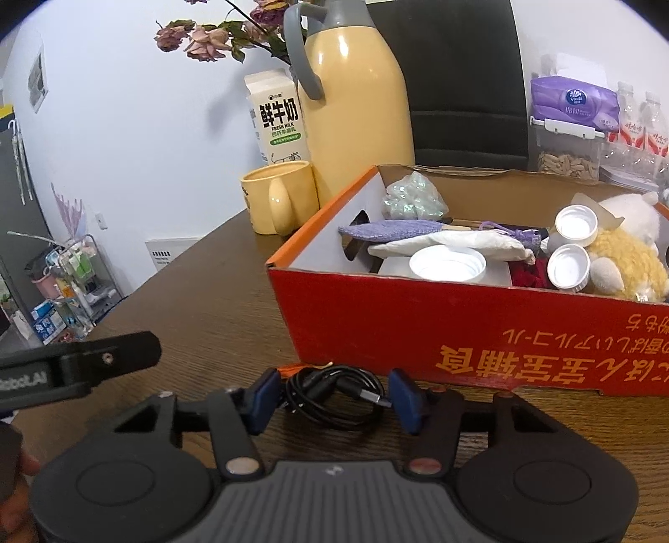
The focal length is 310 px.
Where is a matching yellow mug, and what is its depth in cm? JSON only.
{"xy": [279, 193], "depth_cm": 32.4}
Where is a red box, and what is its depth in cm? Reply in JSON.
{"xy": [509, 338], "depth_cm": 12.4}
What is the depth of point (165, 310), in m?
0.29
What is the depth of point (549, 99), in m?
0.28
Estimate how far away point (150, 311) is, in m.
0.29
